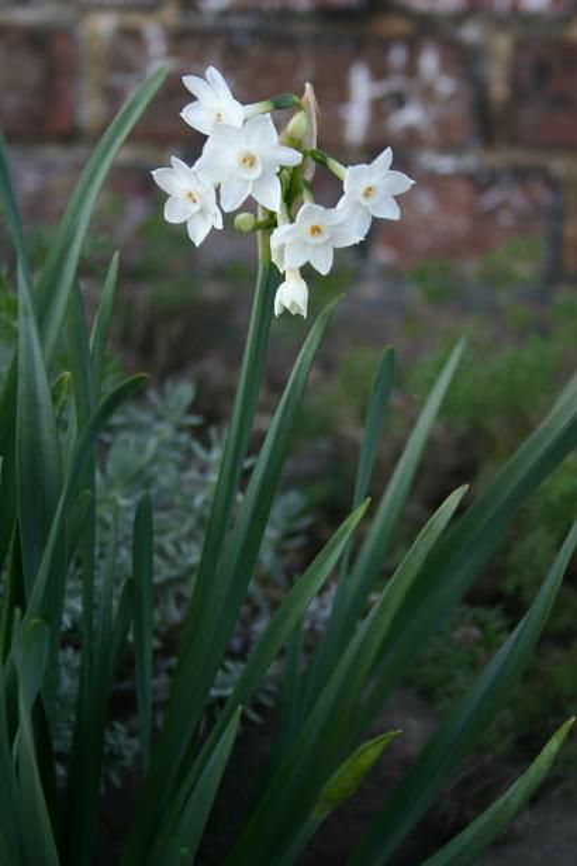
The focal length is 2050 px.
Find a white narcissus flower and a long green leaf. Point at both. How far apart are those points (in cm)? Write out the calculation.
White narcissus flower: at (246, 162), depth ~ 55.7 cm
Long green leaf: at (359, 493), depth ~ 67.1 cm
Difference across the image ~ 9.9 cm
Depth difference = 67.1 - 55.7 = 11.4 cm
Straight-line distance = sqrt(difference across the image**2 + depth difference**2) = sqrt(9.9**2 + 11.4**2) = 15.1 cm
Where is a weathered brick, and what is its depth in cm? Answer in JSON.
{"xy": [338, 76], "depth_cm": 129.2}
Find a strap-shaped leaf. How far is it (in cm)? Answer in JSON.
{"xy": [265, 655], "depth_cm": 61.8}
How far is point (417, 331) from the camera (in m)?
1.185
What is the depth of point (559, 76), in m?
1.302
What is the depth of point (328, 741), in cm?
62.2
